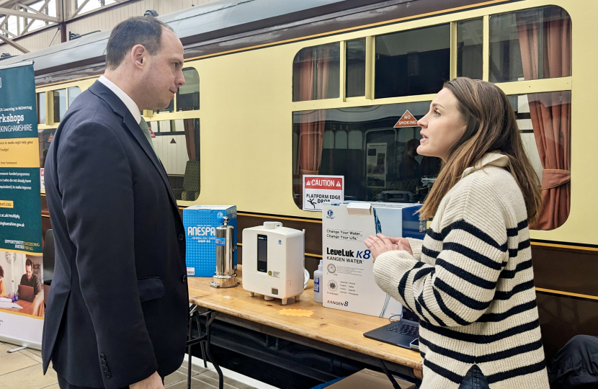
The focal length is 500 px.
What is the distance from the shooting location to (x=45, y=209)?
5.26 metres

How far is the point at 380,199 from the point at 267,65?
4.18 feet

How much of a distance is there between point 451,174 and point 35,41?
13.6 m

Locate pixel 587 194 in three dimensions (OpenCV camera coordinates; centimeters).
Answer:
(129, 0, 223)

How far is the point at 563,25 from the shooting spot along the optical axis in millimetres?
2275

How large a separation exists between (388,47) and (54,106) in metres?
3.77

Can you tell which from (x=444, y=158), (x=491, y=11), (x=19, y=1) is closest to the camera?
(x=444, y=158)

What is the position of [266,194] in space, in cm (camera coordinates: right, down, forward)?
(-23, 0, 351)

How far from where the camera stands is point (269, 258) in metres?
2.61

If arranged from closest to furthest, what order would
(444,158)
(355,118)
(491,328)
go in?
1. (491,328)
2. (444,158)
3. (355,118)

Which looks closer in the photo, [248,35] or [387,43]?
[387,43]

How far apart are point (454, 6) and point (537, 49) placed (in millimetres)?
485

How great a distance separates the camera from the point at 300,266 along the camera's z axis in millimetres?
2621

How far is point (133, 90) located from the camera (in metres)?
1.57

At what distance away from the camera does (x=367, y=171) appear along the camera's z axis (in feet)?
9.71

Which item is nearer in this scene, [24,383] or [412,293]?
[412,293]

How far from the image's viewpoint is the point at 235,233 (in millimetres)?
3129

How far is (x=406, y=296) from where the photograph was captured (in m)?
1.51

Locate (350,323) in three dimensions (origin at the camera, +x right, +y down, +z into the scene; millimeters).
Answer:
(236, 592, 2275)

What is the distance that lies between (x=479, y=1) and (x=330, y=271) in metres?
1.54

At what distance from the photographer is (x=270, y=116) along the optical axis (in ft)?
11.3

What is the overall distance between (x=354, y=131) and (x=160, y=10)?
694 cm

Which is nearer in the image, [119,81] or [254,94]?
[119,81]
